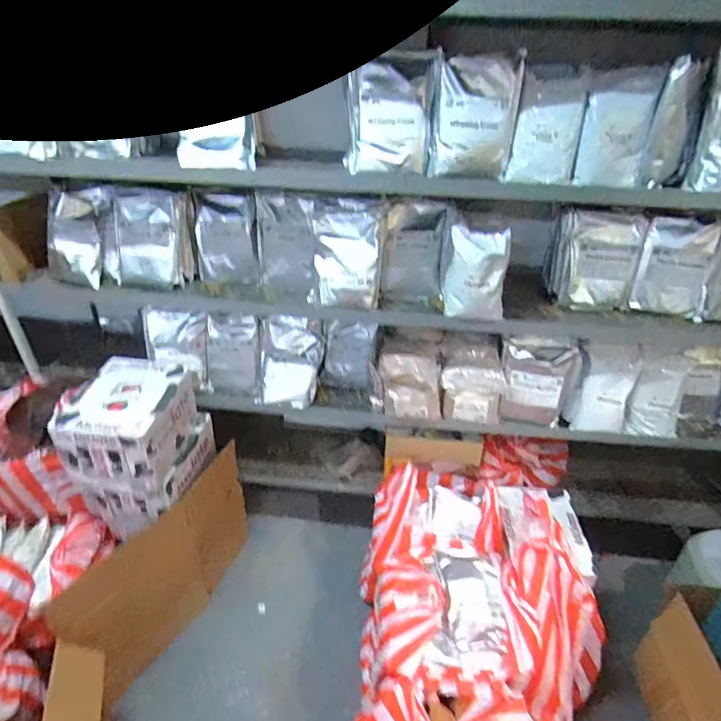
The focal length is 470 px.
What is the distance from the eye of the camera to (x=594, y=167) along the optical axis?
1.09 m

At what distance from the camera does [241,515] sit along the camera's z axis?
5.292 feet

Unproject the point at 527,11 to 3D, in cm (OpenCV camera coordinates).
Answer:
(34.8, -73.0, 97.3)

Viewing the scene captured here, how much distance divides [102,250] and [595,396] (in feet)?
4.99

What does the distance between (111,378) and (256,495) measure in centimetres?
89.6

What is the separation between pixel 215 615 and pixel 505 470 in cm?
104.0

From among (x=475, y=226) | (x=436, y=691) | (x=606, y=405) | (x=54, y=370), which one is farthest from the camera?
(x=54, y=370)

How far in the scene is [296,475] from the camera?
68.95 inches

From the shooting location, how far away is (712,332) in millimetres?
1326

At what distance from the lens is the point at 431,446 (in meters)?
1.53

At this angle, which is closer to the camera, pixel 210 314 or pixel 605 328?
pixel 605 328

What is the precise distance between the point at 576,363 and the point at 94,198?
1490 mm

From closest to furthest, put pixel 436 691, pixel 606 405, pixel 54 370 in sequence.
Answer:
pixel 436 691 → pixel 606 405 → pixel 54 370

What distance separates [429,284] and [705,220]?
0.74 metres

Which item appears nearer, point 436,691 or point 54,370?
point 436,691

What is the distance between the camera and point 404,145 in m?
1.15

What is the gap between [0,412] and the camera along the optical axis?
131.2cm

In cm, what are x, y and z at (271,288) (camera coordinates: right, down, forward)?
(-27.3, -22.0, 142.9)

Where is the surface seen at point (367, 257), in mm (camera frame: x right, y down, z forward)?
(20, -276, 1243)

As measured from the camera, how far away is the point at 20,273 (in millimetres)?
1416

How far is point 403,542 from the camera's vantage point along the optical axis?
4.552ft

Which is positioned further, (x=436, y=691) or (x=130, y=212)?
(x=130, y=212)

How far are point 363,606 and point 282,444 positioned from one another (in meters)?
0.62
